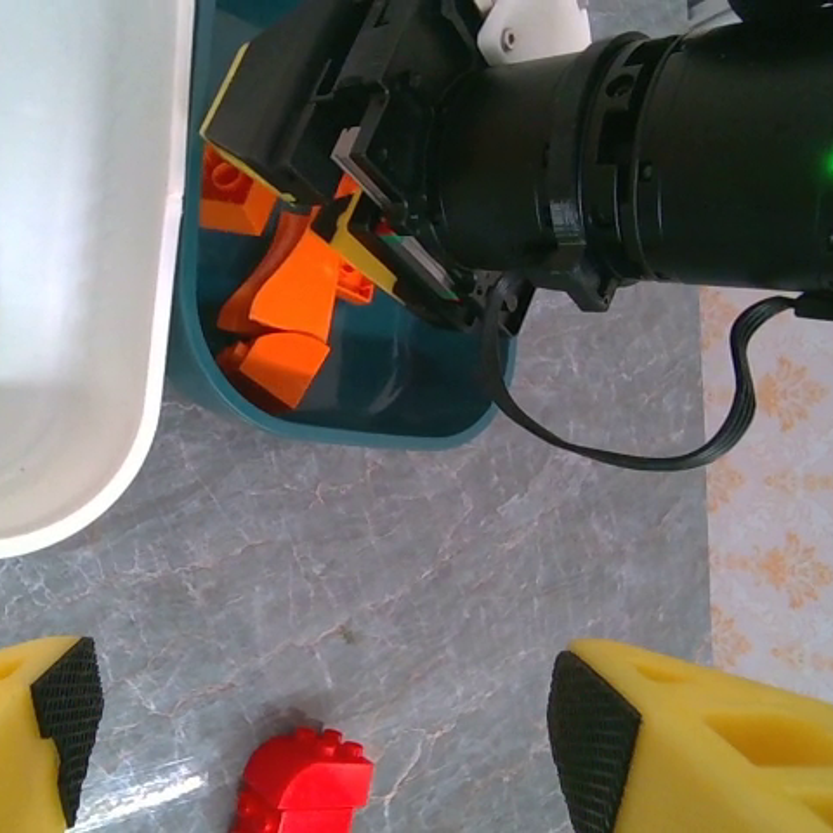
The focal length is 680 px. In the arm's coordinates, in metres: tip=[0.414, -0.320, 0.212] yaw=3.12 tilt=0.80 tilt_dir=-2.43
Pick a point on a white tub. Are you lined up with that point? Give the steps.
White tub: pixel (30, 486)
Where the gripper would land, going straight down: (10, 536)
Error right in the image: about 0.003 m
Error up in the image: about 0.018 m
Image right, in the arm's axes = (cos(yaw), sin(yaw)) = (cos(3.12), sin(3.12)) = (-1.000, 0.022)
Image up, in the arm's axes = (-sin(yaw), cos(yaw)) = (-0.022, -1.000)
Move = error right * image right + error up * image up = 0.003 * (-1.000, 0.022) + 0.018 * (-0.022, -1.000) = (-0.003, -0.018) m
New position = tip + move = (0.414, -0.320) + (-0.003, -0.018) = (0.411, -0.338) m
Distance to move = sqrt((-0.003)^2 + (-0.018)^2) = 0.018 m
Lined up (within 0.02 m)? 0.018 < 0.02, so yes
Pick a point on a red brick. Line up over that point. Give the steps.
Red brick: pixel (299, 785)
Where the gripper would land, going straight down: (10, 536)
Error right in the image: about 0.106 m
Error up in the image: about -0.109 m
Image right, in the arm's axes = (cos(yaw), sin(yaw)) = (cos(3.12), sin(3.12)) = (-1.000, 0.022)
Image up, in the arm's axes = (-sin(yaw), cos(yaw)) = (-0.022, -1.000)
Move = error right * image right + error up * image up = 0.106 * (-1.000, 0.022) + (-0.109) * (-0.022, -1.000) = (-0.104, 0.111) m
New position = tip + move = (0.414, -0.320) + (-0.104, 0.111) = (0.310, -0.209) m
Distance to move = sqrt((-0.104)^2 + 0.111^2) = 0.152 m
Lined up before moving (within 0.02 m)? 0.152 >= 0.02, so no
